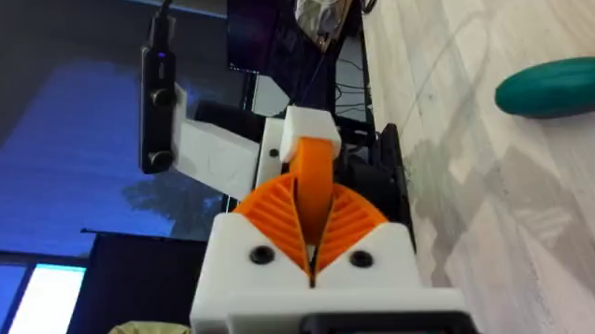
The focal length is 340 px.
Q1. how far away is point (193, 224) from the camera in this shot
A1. 227.6 cm

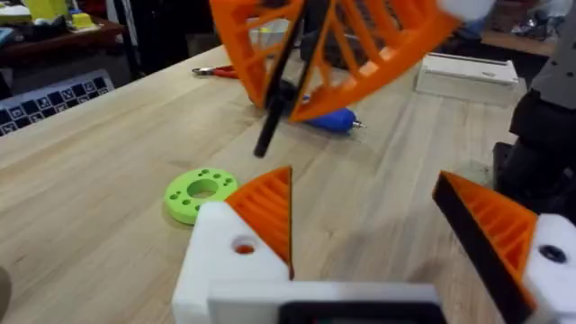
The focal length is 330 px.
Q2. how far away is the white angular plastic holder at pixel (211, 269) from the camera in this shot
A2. 11.1 cm

